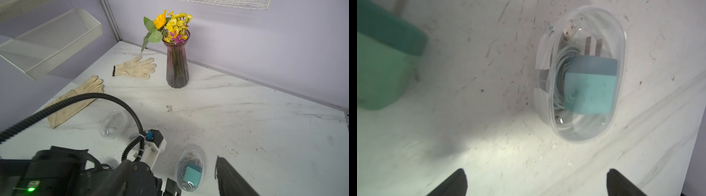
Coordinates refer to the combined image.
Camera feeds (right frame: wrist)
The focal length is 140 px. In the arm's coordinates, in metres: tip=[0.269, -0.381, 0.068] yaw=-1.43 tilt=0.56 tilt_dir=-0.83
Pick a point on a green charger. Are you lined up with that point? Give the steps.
Green charger: pixel (374, 61)
Spot straight below the gripper: (517, 147)
Error right in the picture ≈ -0.079 m
Error up in the picture ≈ 0.071 m
Picture right, in the arm's axes = (cos(yaw), sin(yaw)) = (cos(-1.43), sin(-1.43)) = (0.140, -0.990)
Picture up, in the arm's axes = (-sin(yaw), cos(yaw)) = (0.990, 0.140)
Move = error right · picture right + error up · picture up = -0.079 · (0.140, -0.990) + 0.071 · (0.990, 0.140) = (0.059, 0.088) m
New position = tip + move = (0.269, -0.381) + (0.059, 0.088) = (0.328, -0.293) m
Distance to move = √(0.059² + 0.088²) = 0.106 m
Lined up (within 0.02 m)? 0.106 ≥ 0.02, so no
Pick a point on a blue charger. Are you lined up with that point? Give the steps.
Blue charger: pixel (590, 91)
Spot straight below the gripper: (517, 147)
Error right in the picture ≈ 0.050 m
Error up in the picture ≈ 0.051 m
Picture right, in the arm's axes = (cos(yaw), sin(yaw)) = (cos(-1.43), sin(-1.43)) = (0.140, -0.990)
Picture up, in the arm's axes = (-sin(yaw), cos(yaw)) = (0.990, 0.140)
Move = error right · picture right + error up · picture up = 0.050 · (0.140, -0.990) + 0.051 · (0.990, 0.140) = (0.057, -0.042) m
New position = tip + move = (0.269, -0.381) + (0.057, -0.042) = (0.326, -0.423) m
Distance to move = √(0.057² + (-0.042)²) = 0.071 m
Lined up (within 0.02 m)? 0.071 ≥ 0.02, so no
